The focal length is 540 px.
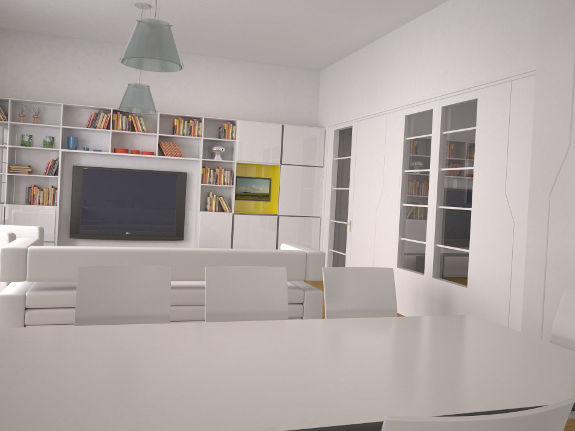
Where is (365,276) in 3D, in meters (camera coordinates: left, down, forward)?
(-0.48, 0.37, 3.31)

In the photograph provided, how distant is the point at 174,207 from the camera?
8.36 m

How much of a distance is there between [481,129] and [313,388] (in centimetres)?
396

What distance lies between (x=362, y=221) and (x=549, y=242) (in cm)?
354

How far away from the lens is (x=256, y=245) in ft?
28.1

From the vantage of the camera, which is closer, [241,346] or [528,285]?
[241,346]

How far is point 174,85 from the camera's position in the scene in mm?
8422

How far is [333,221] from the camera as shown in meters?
8.46

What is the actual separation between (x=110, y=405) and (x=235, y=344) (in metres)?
0.73

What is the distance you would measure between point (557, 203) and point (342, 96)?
4.74m

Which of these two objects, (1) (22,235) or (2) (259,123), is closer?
(1) (22,235)

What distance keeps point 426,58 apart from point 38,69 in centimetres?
552

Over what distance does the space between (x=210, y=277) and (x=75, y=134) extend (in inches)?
230

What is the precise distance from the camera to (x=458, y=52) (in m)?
5.43

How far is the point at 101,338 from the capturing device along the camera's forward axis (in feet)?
7.32

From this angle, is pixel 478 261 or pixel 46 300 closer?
pixel 46 300

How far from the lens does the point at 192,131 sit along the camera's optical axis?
8.23 meters

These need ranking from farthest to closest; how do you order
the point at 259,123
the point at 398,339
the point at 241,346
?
the point at 259,123
the point at 398,339
the point at 241,346

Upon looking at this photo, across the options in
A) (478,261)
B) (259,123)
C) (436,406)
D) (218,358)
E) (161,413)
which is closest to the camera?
(161,413)

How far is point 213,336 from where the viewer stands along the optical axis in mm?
2341

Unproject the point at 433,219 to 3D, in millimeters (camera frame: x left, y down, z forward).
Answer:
(-1581, 42, 5764)

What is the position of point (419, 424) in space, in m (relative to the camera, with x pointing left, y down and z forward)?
(-0.26, 0.41, 1.07)

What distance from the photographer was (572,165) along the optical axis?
12.5 feet
